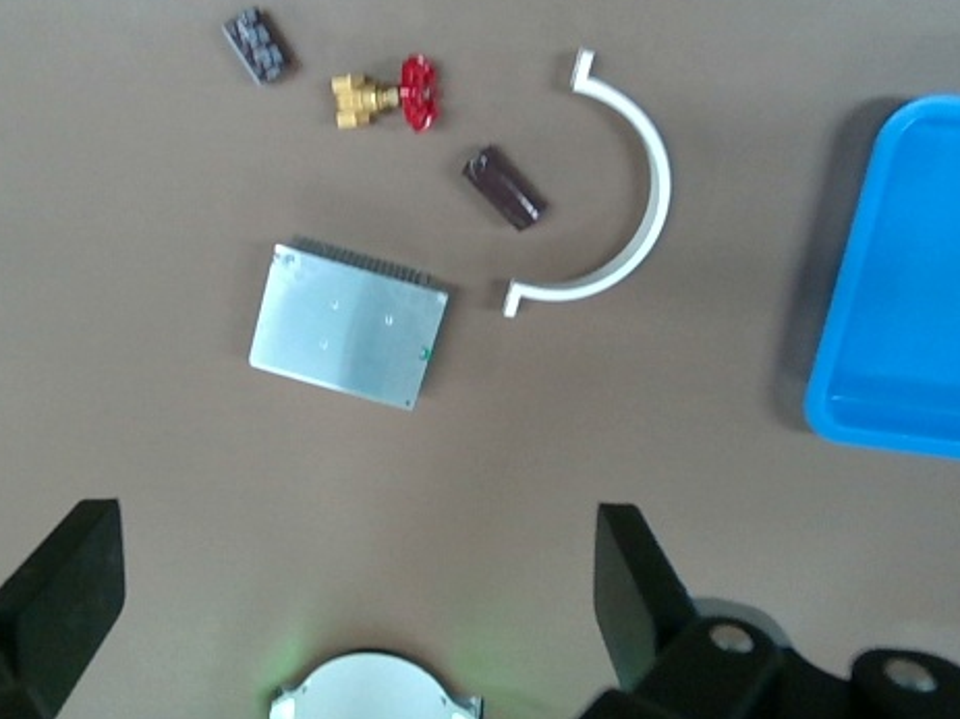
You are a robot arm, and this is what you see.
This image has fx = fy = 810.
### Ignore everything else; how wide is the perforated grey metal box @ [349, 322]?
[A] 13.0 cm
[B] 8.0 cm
[A] 13.0 cm

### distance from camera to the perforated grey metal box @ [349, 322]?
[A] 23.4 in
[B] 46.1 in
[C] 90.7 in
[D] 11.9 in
[A] 23.4 in

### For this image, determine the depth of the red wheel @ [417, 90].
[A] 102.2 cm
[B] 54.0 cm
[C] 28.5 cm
[B] 54.0 cm

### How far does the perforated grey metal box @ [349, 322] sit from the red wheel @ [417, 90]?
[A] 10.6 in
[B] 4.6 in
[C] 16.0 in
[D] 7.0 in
[D] 7.0 in

